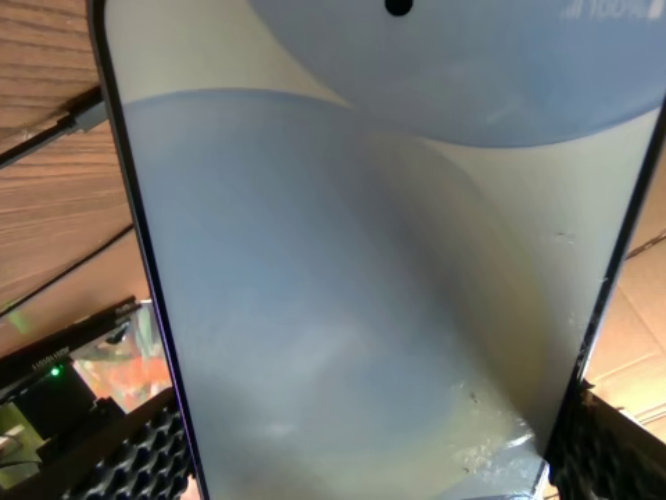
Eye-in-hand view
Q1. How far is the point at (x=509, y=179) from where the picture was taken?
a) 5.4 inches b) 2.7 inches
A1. b

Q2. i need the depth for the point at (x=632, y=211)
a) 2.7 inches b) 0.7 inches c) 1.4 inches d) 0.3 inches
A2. a

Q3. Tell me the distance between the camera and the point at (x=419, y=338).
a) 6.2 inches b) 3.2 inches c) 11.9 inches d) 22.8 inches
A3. b

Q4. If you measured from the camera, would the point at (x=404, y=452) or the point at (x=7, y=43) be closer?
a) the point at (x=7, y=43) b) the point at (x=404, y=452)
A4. b

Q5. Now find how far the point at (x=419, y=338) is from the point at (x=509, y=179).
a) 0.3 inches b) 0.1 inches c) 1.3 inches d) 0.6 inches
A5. c

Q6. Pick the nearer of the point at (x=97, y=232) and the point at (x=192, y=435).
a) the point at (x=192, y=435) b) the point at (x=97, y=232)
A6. a

